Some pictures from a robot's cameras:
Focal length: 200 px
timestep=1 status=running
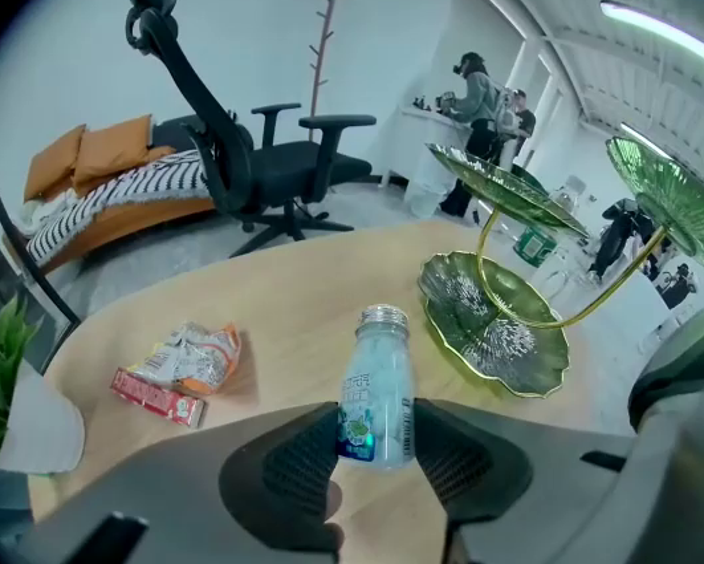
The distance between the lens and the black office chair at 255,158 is 29.2 inches.
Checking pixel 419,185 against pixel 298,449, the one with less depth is pixel 298,449.
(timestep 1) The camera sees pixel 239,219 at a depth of 27.6 inches.
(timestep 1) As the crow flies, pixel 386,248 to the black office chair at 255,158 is 29.9 inches.
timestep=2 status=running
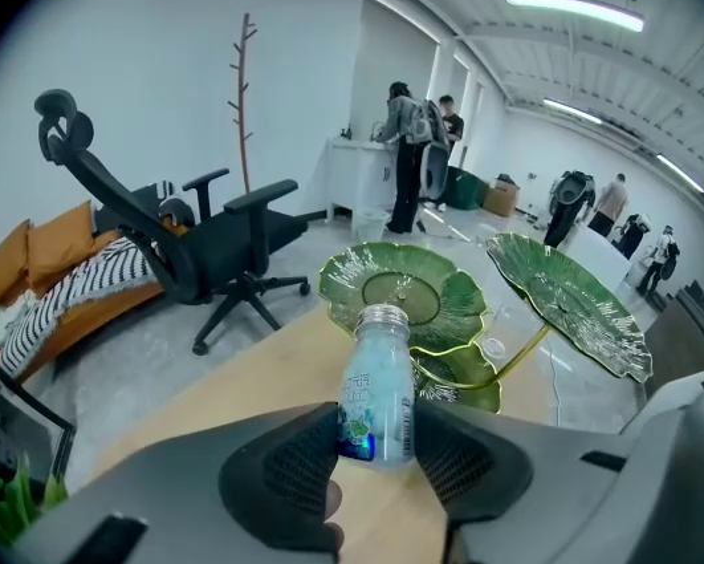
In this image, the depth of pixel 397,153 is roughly 67.4 inches.
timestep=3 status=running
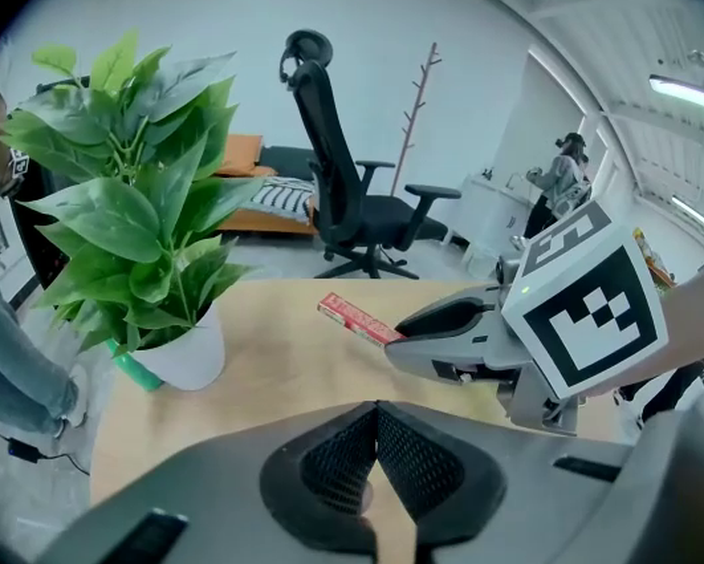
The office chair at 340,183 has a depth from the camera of 28.5 inches.
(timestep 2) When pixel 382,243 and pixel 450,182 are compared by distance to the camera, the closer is pixel 382,243.
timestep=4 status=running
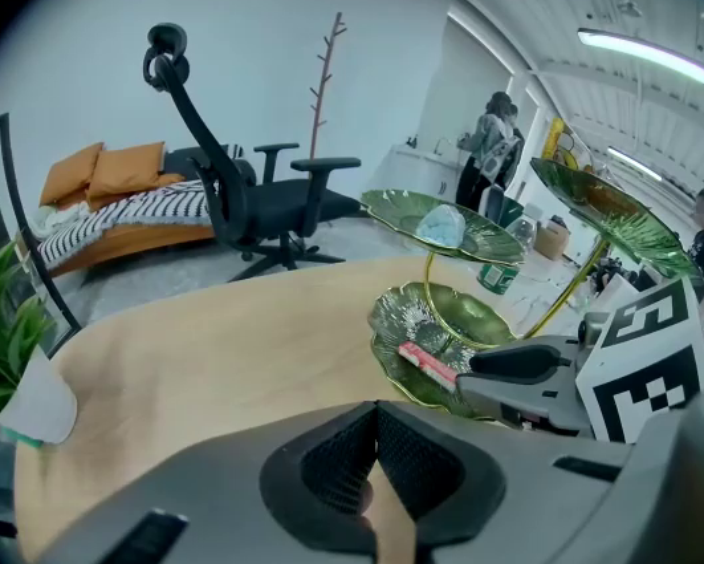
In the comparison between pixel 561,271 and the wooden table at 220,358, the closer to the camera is the wooden table at 220,358.
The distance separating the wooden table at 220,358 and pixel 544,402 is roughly 12.6 inches.
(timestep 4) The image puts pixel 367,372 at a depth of 9.3 inches.
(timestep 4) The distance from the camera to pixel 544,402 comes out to 3.2 inches.
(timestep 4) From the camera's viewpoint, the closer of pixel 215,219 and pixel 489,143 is pixel 215,219.
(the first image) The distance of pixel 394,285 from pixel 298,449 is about 9.6 inches.
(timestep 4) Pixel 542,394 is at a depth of 3.4 inches.
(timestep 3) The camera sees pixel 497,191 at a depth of 56.5 inches.
